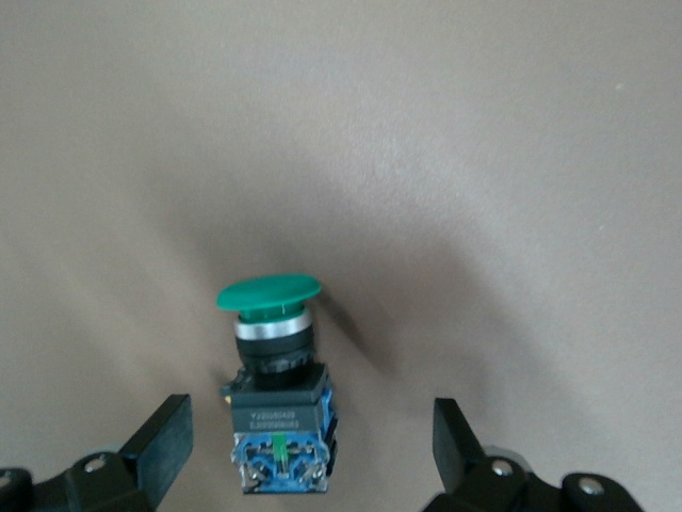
Operator: Hey, is the green cap at 269,298 within 9 cm of your fingertips right now? Yes or no?
Robot: yes
